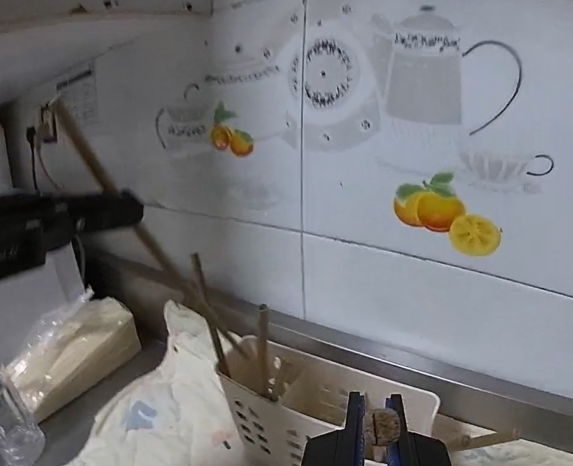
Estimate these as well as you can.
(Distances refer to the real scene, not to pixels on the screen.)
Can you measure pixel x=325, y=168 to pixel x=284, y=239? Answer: Looks like 9.9 cm.
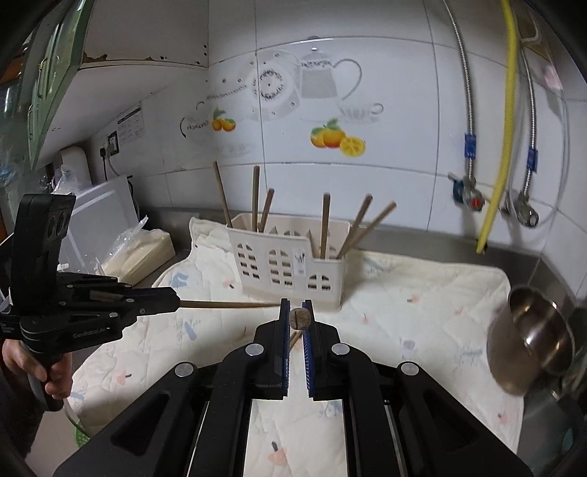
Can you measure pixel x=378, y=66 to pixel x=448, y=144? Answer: Looks like 17.9 cm.
